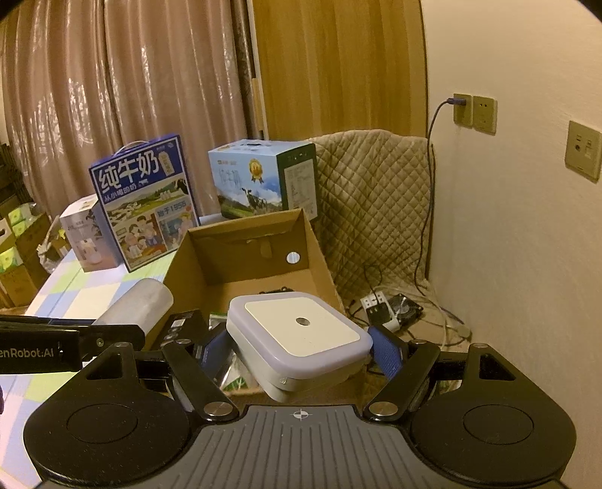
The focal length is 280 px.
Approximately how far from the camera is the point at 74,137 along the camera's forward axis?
3.954 feet

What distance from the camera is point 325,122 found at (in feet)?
2.354

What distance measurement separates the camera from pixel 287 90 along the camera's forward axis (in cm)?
65.6

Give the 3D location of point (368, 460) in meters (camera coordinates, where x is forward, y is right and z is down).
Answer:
(0.042, 0.013, 0.037)

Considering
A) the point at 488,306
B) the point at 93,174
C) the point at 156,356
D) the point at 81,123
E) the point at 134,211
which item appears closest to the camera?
the point at 156,356

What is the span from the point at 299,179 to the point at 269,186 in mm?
68

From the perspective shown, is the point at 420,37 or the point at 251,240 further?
the point at 420,37

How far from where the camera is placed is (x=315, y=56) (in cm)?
60.9

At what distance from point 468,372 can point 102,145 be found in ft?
6.233

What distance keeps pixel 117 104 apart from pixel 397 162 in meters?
1.489

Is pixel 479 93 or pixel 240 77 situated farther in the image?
pixel 240 77

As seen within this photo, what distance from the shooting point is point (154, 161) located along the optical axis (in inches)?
21.34

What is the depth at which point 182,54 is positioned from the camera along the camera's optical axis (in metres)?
1.120

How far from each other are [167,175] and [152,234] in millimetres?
146

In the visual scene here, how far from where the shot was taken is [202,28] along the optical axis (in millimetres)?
1052

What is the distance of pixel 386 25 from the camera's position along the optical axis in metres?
0.565

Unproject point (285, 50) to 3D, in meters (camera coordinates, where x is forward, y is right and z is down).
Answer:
(0.590, -0.039, -0.554)

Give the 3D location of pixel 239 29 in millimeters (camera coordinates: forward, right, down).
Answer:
(1085, -321, -1216)

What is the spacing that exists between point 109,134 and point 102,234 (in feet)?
3.698

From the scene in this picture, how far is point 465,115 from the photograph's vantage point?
56.4 centimetres

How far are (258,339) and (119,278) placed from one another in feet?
2.107

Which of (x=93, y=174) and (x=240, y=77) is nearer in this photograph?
(x=93, y=174)

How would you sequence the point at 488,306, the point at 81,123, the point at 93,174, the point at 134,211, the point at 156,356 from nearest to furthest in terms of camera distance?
the point at 156,356
the point at 93,174
the point at 134,211
the point at 488,306
the point at 81,123
